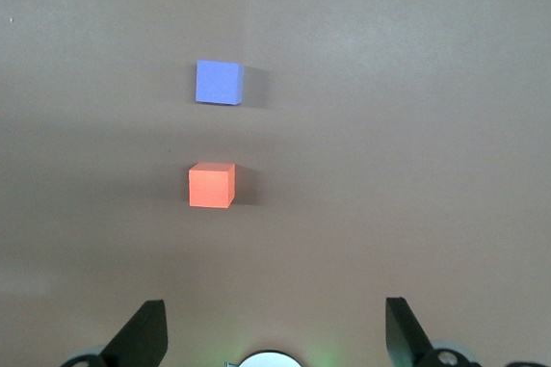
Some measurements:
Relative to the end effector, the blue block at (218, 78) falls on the left.
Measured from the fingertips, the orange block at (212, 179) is 0.44 m away.
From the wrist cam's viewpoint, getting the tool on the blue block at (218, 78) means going up.
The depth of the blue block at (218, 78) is 0.54 m.
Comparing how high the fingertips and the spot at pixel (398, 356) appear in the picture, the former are higher.
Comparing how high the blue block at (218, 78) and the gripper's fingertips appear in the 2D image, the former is higher.
